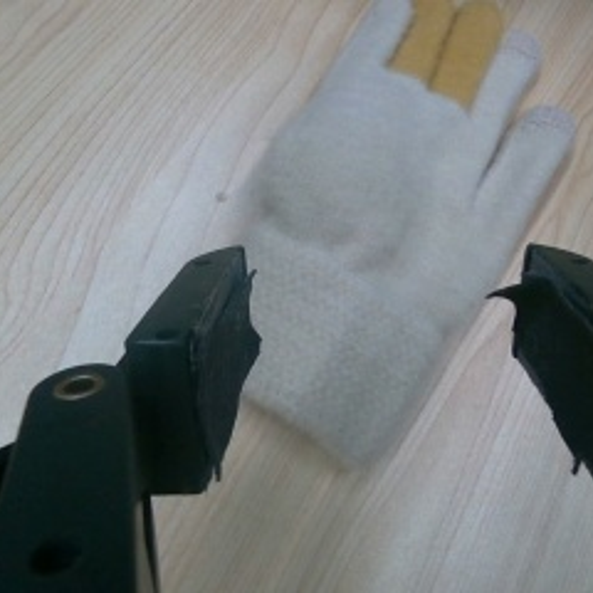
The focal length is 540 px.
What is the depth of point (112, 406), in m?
0.069
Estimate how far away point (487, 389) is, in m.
0.182
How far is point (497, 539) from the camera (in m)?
0.165
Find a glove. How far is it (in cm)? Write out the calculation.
Pixel: (394, 189)
Opposite edges: (273, 142), (495, 282)
Size in pixels = √((495 - 273)² + (282 - 142)²) = 262 px
True size ≈ 9.2 cm
Depth = focal length · true size / size in pixels = 540 · 9.2 / 262 = 19.0 cm
